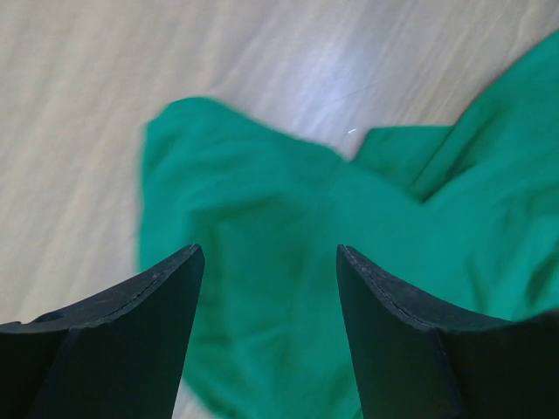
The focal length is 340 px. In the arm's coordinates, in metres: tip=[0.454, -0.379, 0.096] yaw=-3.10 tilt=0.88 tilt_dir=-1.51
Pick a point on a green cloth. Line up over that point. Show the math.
Green cloth: pixel (451, 207)
Going straight down, the gripper lands at: (275, 238)
Gap right in the picture ≈ 0.111 m
Gap up in the picture ≈ 0.019 m
Picture right, in the arm's axes = (cos(yaw), sin(yaw)) = (cos(-3.10), sin(-3.10)) = (-0.999, -0.042)
Picture up, in the arm's axes = (-sin(yaw), cos(yaw)) = (0.042, -0.999)
Move = gap right * picture right + gap up * picture up = 0.111 * (-0.999, -0.042) + 0.019 * (0.042, -0.999) = (-0.110, -0.024) m
Target = tip + move = (0.454, -0.379) + (-0.110, -0.024) = (0.344, -0.403) m
Distance to move = sqrt((-0.110)^2 + (-0.024)^2) = 0.113 m
Lined up before the move (within 0.02 m)? 0.113 >= 0.02, so no
